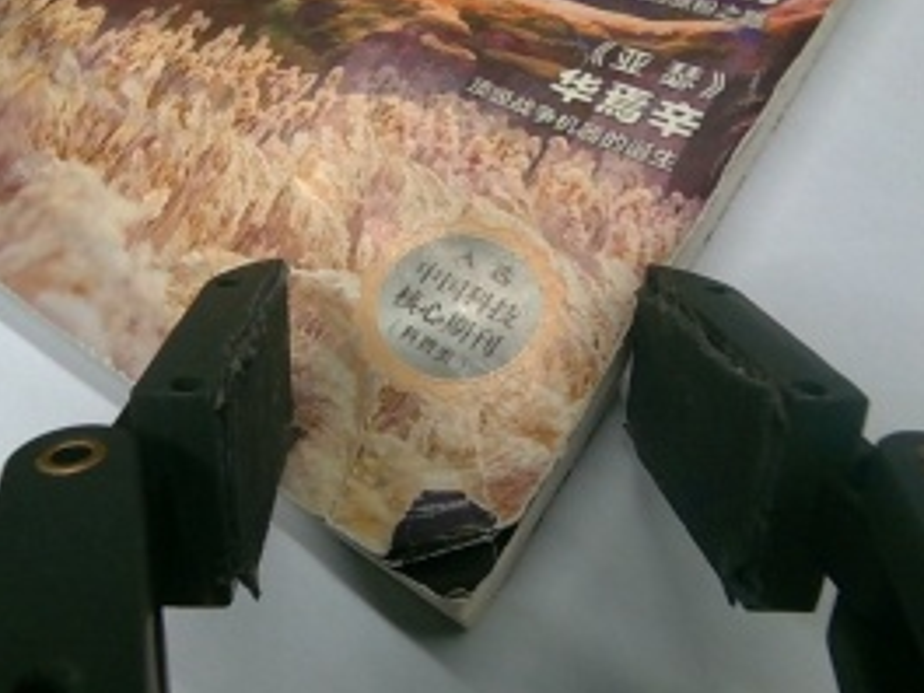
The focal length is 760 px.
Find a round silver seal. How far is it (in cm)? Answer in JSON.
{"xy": [460, 288], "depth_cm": 10.1}
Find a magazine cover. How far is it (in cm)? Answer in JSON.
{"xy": [414, 82], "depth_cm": 12.3}
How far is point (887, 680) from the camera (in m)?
0.06
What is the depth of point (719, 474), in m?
0.07
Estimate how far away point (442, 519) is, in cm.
8.7
